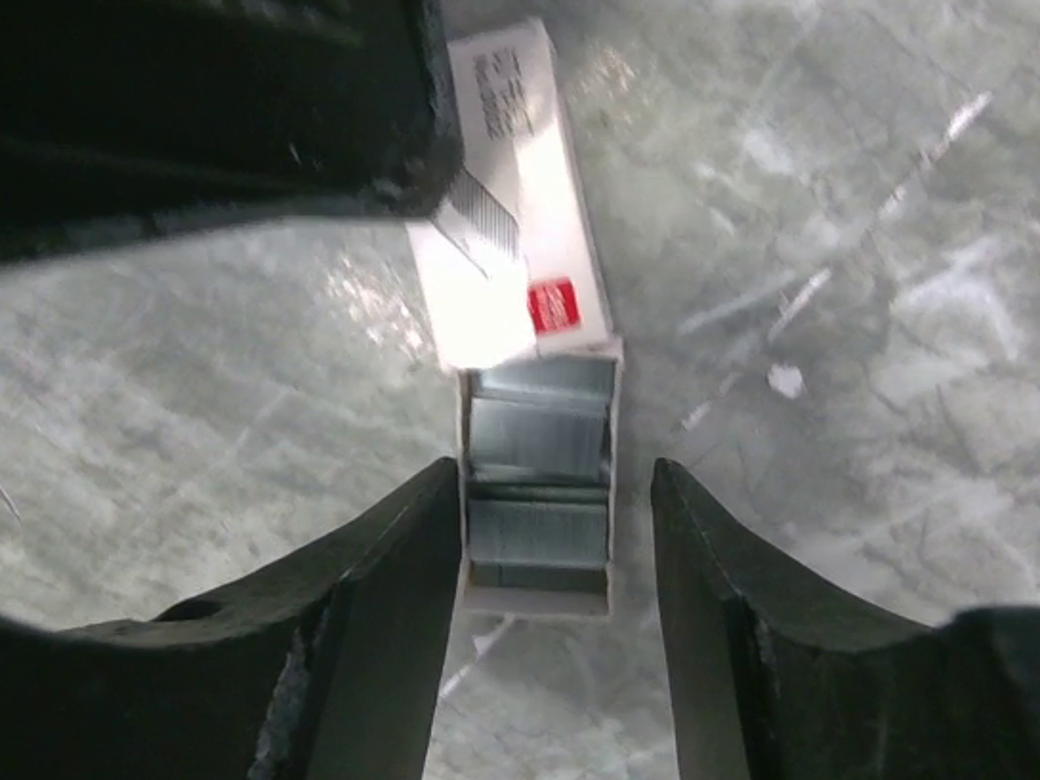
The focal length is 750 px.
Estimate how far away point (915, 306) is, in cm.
14.1
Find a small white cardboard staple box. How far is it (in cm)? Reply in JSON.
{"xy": [506, 266], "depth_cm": 12.7}
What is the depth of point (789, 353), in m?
0.145
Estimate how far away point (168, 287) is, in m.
0.150
